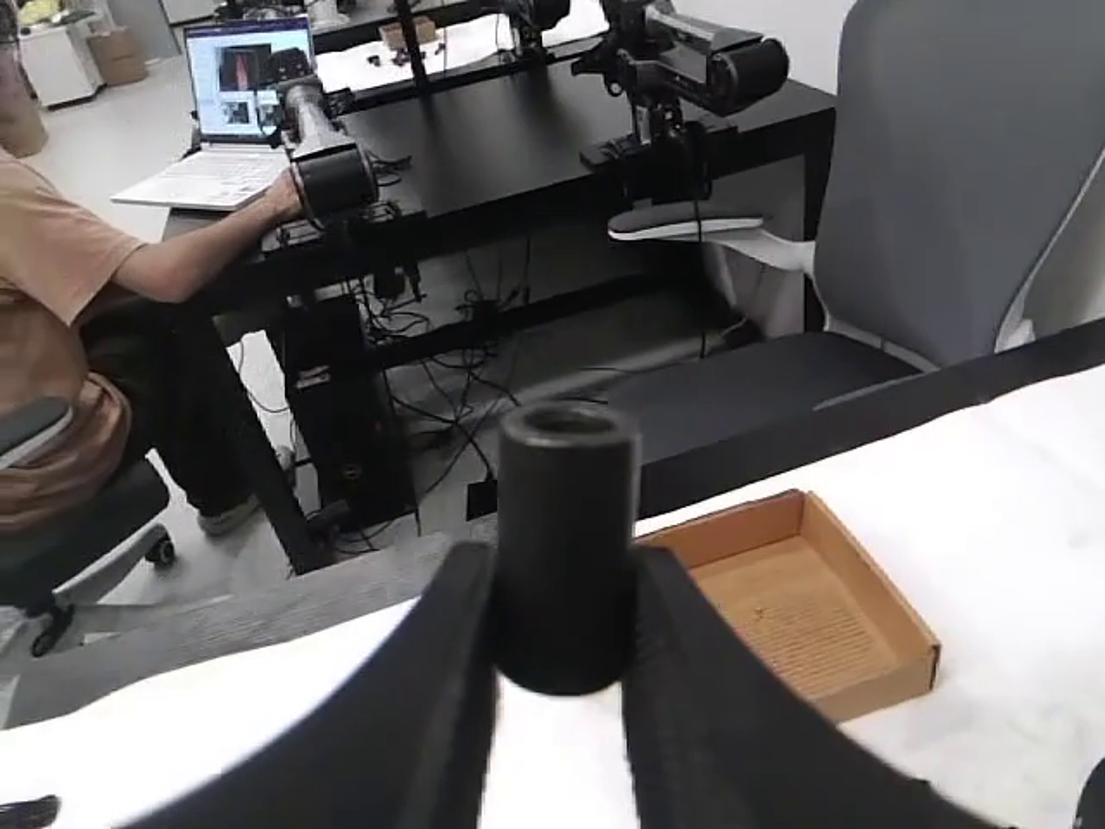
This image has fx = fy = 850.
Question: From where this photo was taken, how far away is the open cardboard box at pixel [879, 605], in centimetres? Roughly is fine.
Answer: 54 cm

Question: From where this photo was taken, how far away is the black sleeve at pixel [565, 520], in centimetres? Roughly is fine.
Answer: 10 cm

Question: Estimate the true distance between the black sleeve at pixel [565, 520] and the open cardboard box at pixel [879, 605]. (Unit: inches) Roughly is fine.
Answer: 20 in

